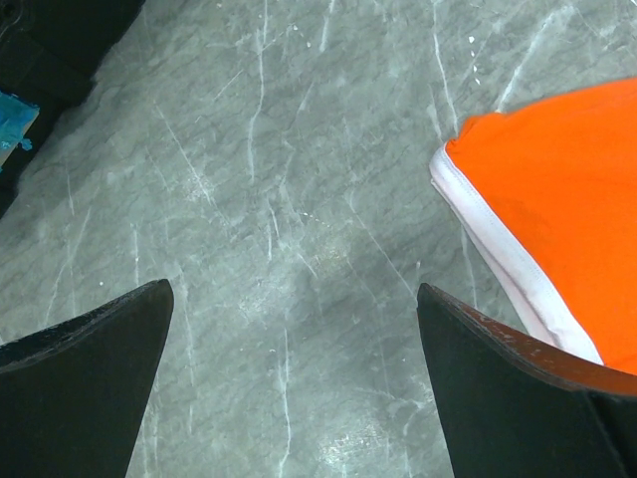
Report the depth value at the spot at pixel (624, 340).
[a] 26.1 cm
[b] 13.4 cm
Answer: a
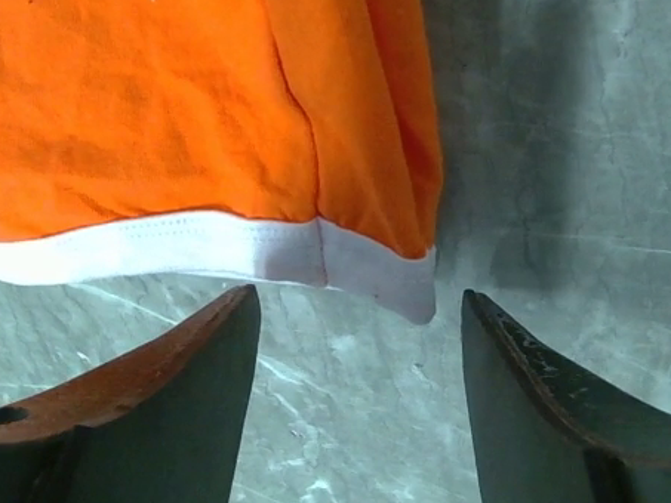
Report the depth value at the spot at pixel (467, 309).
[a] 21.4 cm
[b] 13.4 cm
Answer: b
